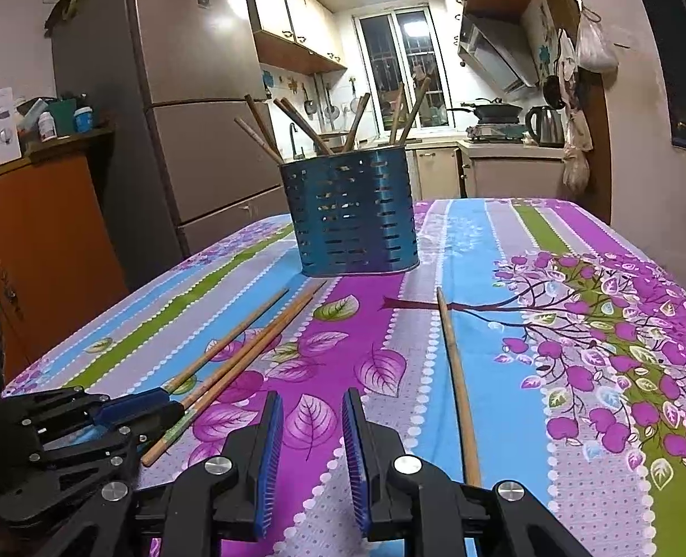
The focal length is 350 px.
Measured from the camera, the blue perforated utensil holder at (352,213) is 37.8 centimeters away.
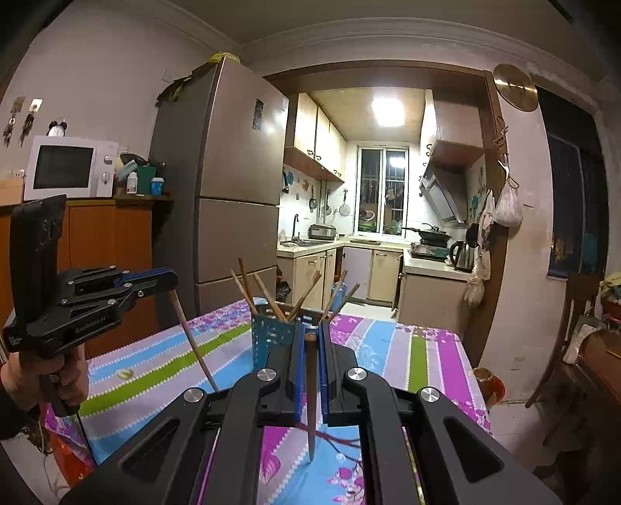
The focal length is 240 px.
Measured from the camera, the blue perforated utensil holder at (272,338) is 39.6 centimeters away.
